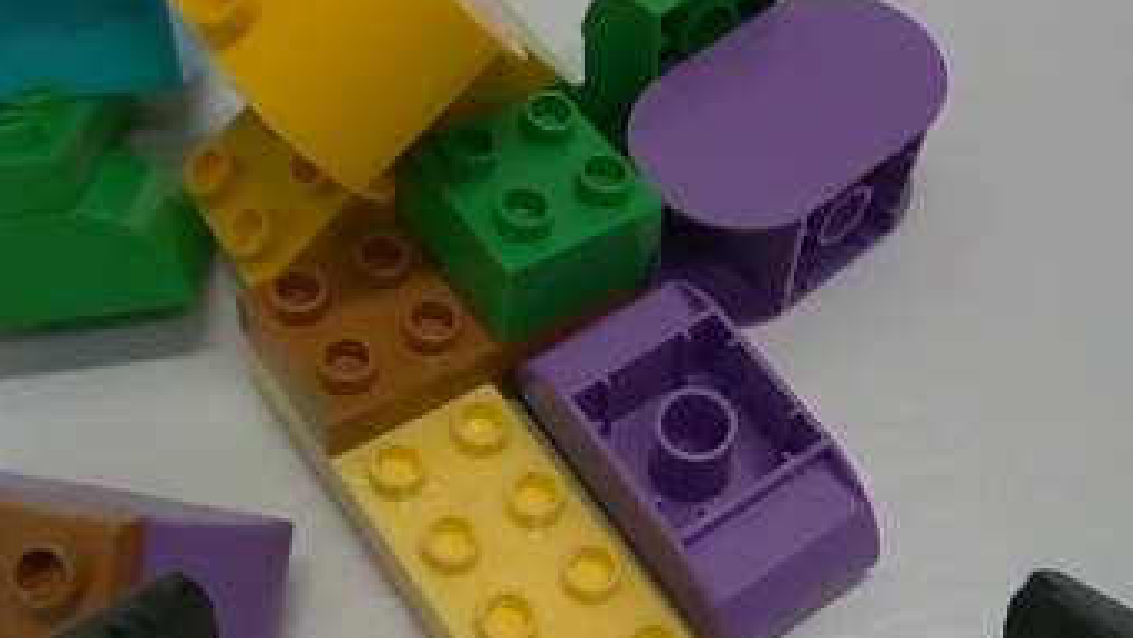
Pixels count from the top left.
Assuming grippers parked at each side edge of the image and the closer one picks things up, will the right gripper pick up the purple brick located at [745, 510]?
Yes
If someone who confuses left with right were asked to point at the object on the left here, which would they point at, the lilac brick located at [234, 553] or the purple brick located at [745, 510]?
The purple brick
